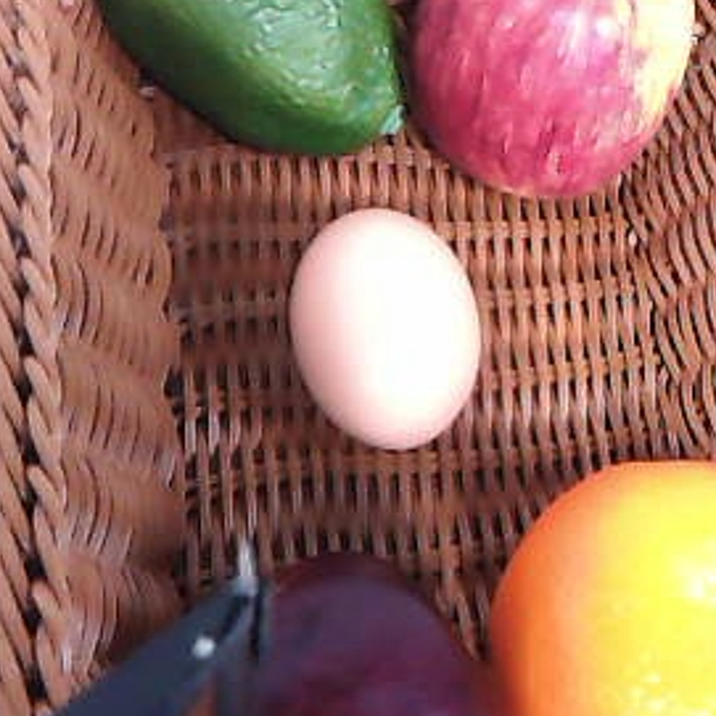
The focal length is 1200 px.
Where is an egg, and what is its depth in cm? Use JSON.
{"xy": [381, 315], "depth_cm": 26.8}
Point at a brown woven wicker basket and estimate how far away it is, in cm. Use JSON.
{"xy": [688, 310], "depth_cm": 32.5}
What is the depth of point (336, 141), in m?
0.303
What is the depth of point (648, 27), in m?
0.289
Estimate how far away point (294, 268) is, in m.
0.312
